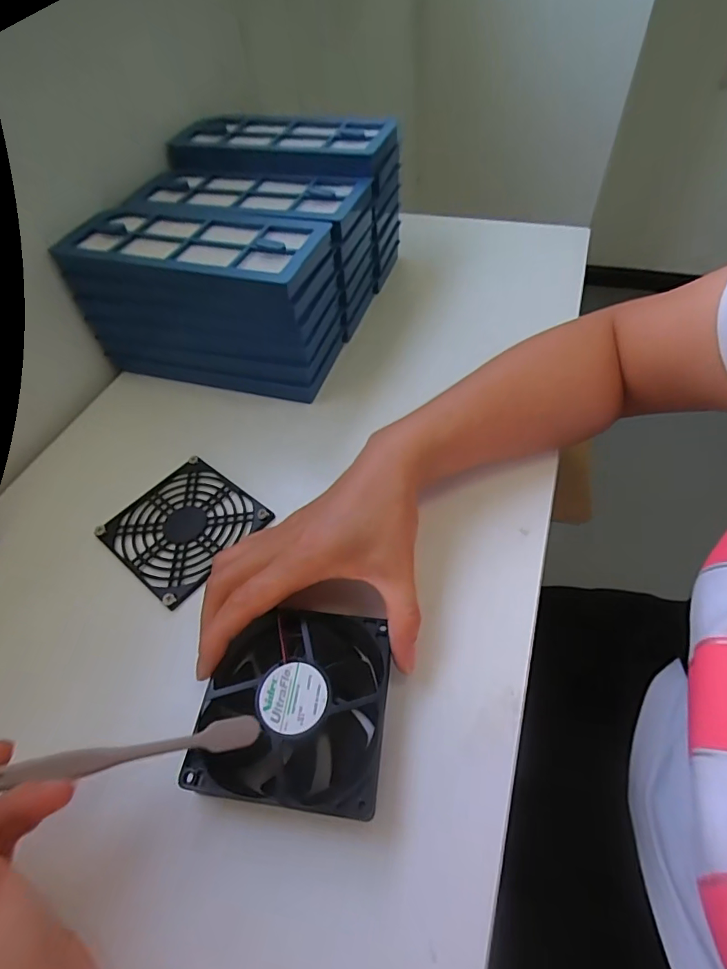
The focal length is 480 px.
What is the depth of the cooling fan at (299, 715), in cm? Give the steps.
Opposite edges: (304, 610), (274, 805)
True span ≈ 10.5 cm
Span in pixels = √((304 - 274)² + (805 - 610)²) = 197 px
Depth = focal length · true span / span in pixels = 480 · 10.5 / 197 = 25.6 cm
